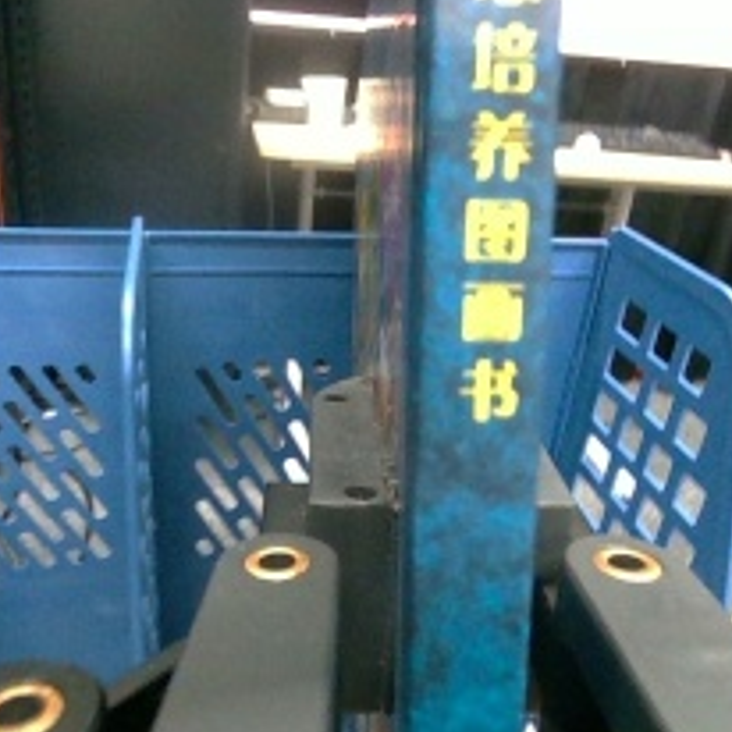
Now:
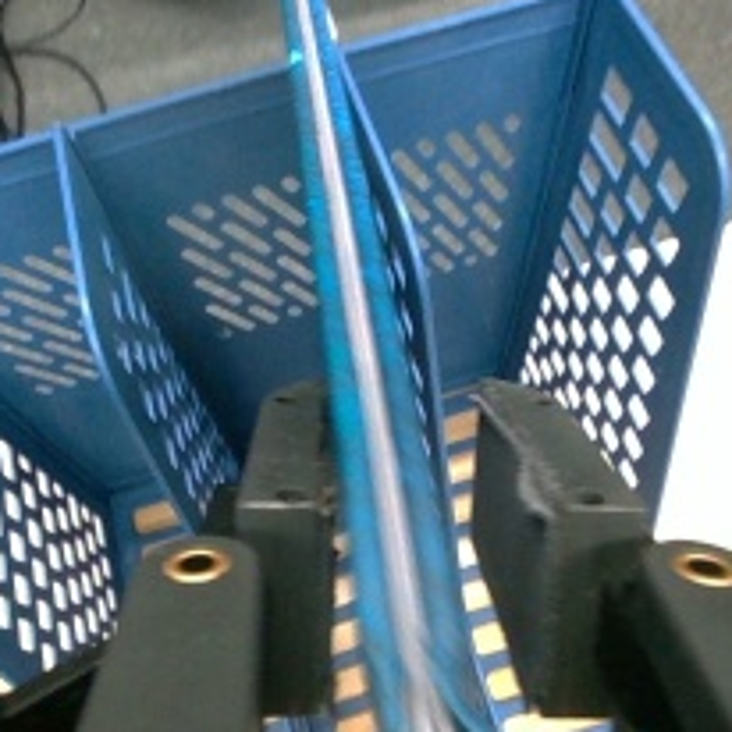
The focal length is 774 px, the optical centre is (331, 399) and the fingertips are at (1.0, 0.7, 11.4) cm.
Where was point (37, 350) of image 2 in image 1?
[5, 499]
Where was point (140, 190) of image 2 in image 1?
[184, 323]
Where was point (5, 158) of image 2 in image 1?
[80, 241]
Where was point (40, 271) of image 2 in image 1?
[52, 389]
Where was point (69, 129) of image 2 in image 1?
[147, 232]
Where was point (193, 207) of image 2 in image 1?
[225, 363]
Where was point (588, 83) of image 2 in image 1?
[602, 325]
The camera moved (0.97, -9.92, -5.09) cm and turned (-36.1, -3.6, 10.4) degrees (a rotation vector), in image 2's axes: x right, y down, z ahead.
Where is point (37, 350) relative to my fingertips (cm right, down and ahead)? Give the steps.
In image 1: (5, 499)
Lens distortion: small
With the camera's turn undone = (5, 499) rotated by (36.1, 3.6, -10.4) degrees = (9, 45)
Disparity in y = 45 - 350 = -305 px
Pixels from centre = 45 - 399 = -354 px
Depth = (focal length * move down - pixels from centre * move ahead) / disparity = (774 * (-9.92) - (-354) * (-5.09)) / (-305) = (-7678.08 - 1801.86) / (-305) = -9479.94 / (-305) = 31.1 cm
Right of the camera = (x - centre x) * depth / focal length = (37 - 331) * 31.1 / 774 = -11.8 cm
Down from the camera = (y - centre y) * depth / focal length = (350 - 399) * 31.1 / 774 = -2.0 cm
From the fingertips = (right, down, depth) - fingertips = (-11.8, -2.0, 31.1) - (1.0, 0.7, 11.4) = (-12.8, -2.7, 19.7) cm
Would closing now pinch that exact spot? no
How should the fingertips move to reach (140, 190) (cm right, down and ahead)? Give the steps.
In image 1: (184, 323)
Lens distortion: small
With the camera's turn undone = (184, 323) rotated by (36.1, 3.6, -10.4) degrees = (129, -244)
Disparity in y = -244 - 190 = -434 px
Pixels from centre = -244 - 399 = -643 px
Depth = (focal length * move down - pixels from centre * move ahead) / disparity = (774 * (-9.92) - (-643) * (-5.09)) / (-434) = (-7678.08 - 3272.87) / (-434) = -10950.95 / (-434) = 25.2 cm
Right of the camera = (x - centre x) * depth / focal length = (140 - 331) * 25.2 / 774 = -6.2 cm
Down from the camera = (y - centre y) * depth / focal length = (190 - 399) * 25.2 / 774 = -6.8 cm
From the fingertips = (right, down, depth) - fingertips = (-6.2, -6.8, 25.2) - (1.0, 0.7, 11.4) = (-7.2, -7.5, 13.8) cm
Would closing now pinch that exact spot? no
